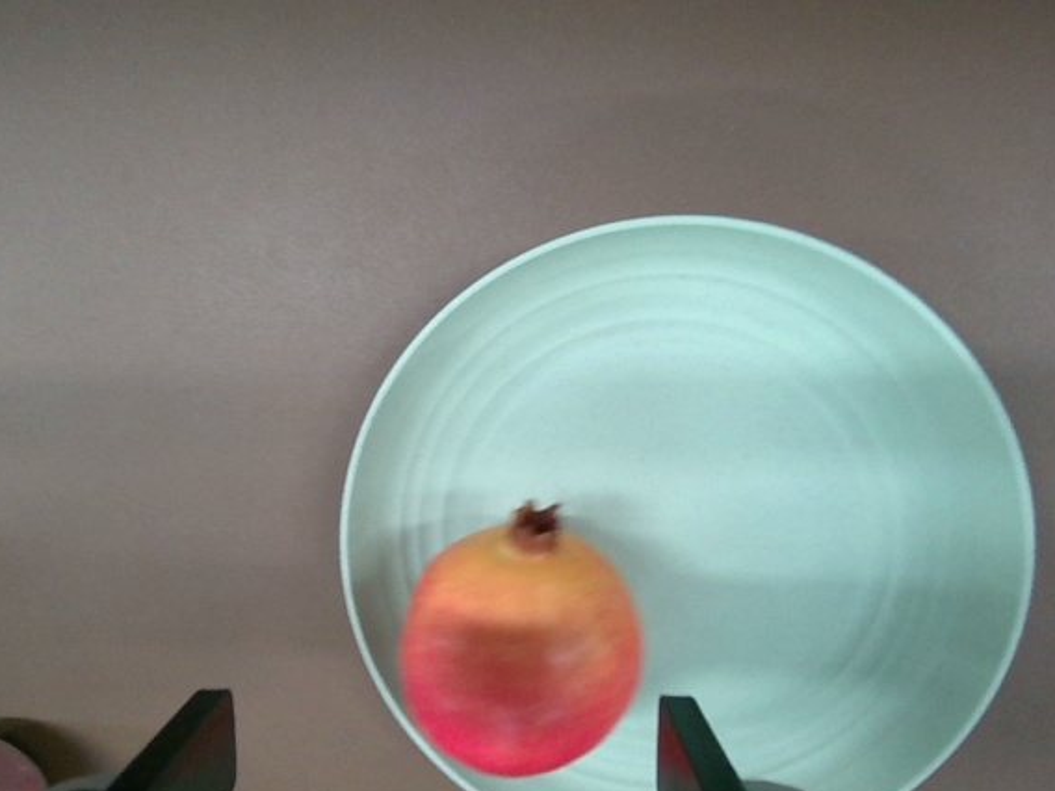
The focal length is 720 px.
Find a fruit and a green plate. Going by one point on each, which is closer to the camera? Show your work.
Fruit: pixel (522, 641), depth ≈ 21.1 cm
Green plate: pixel (742, 409), depth ≈ 25.2 cm
Depths: 21.1 < 25.2
Closer: fruit
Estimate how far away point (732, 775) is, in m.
0.117
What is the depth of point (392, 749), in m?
0.297
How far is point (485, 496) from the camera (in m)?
0.269
